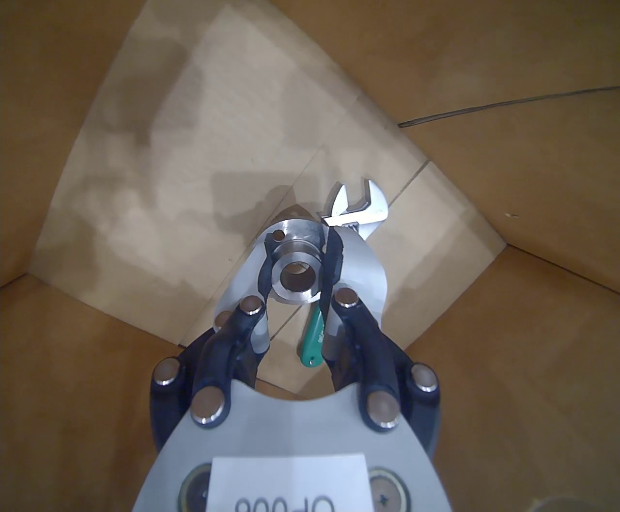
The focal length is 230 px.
Could you estimate how far the spot at pixel x=157, y=312 is from the camera, in millimeters? Tell me briefly. Answer: Depth: 169 millimetres.
Which one is more distant from the lens: the steel flanged bushing @ x=296, y=296 or the spot at pixel x=245, y=398? Tell me briefly. Answer: The steel flanged bushing @ x=296, y=296 is more distant.
Estimate the camera's range to the wrench @ x=360, y=211. Use millimeters. Tell me briefly. Answer: 153 millimetres from the camera.
Estimate depth: the spot at pixel x=62, y=138. Use millimeters. Tell me briefly. Answer: Approximately 113 millimetres.
Tell me the distance from the viewpoint to the spot at pixel x=441, y=16. Use millimeters. Tell me briefly. Answer: I'd estimate 62 millimetres.
Estimate depth: the spot at pixel x=386, y=86. Use millimeters. Tell me briefly. Answer: Depth: 113 millimetres.
depth from camera for the spot at pixel x=147, y=375
Use millimeters. Tell me briefly. Answer: The camera is 149 millimetres from the spot at pixel x=147, y=375.
